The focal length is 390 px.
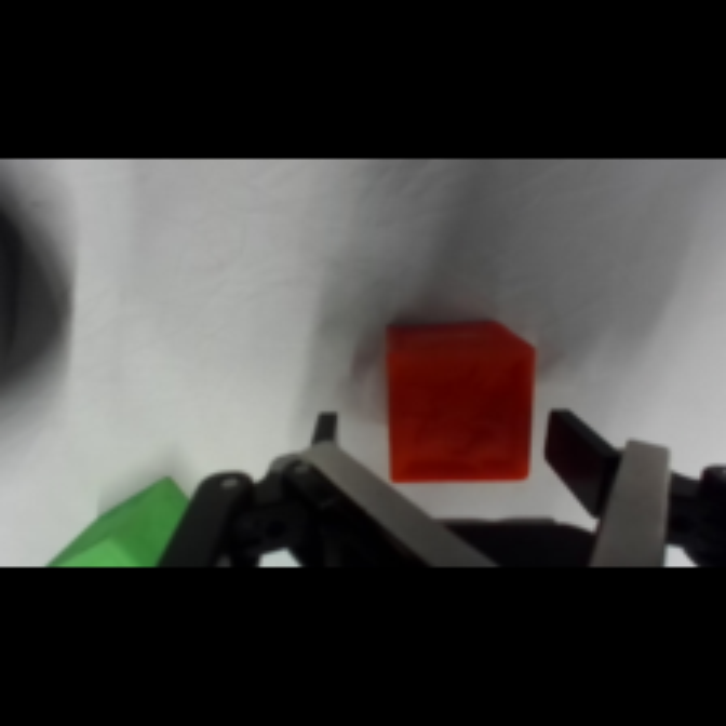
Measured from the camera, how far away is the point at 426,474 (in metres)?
0.15

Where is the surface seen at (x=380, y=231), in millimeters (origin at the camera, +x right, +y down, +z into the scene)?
(7, -62, 179)

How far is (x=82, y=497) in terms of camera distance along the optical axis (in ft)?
0.72

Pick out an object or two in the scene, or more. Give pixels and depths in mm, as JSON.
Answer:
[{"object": "red cube", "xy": [461, 400], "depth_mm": 147}, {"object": "green cube", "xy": [121, 526], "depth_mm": 179}]

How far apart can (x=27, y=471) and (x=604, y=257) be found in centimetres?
31.9

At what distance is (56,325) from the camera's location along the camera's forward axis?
0.20 metres

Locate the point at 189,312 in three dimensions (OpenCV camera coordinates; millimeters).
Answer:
(-86, -27, 192)

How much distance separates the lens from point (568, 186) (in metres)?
0.17

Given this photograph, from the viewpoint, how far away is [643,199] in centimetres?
17.2

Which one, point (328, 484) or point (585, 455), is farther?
point (585, 455)

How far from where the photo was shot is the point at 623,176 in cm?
17.0

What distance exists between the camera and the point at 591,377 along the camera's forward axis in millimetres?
191

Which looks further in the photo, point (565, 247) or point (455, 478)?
point (565, 247)

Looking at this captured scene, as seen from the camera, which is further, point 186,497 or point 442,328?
point 186,497

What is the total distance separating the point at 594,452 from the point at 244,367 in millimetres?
154

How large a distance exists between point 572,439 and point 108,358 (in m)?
0.21

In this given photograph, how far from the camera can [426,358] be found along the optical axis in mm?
145

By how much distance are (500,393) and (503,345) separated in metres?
0.02
